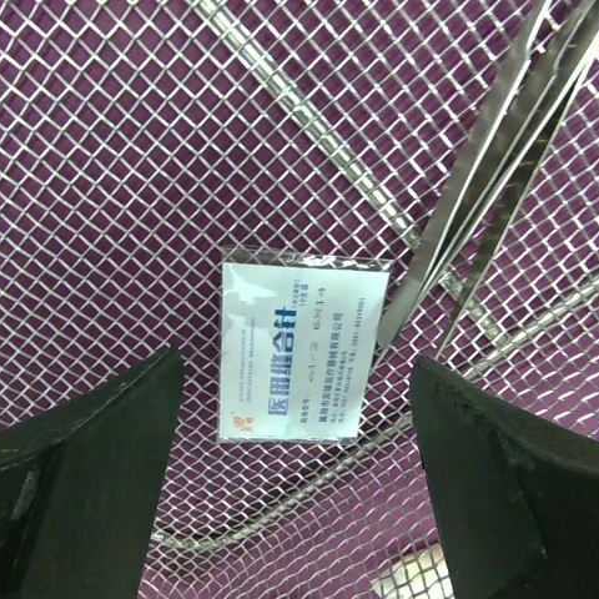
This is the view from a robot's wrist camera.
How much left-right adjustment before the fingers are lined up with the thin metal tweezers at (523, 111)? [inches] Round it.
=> 2 in to the right
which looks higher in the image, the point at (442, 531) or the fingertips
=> the fingertips
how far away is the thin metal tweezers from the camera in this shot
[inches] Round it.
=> around 5 in
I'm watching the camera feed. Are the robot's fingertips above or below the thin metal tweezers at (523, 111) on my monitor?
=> below
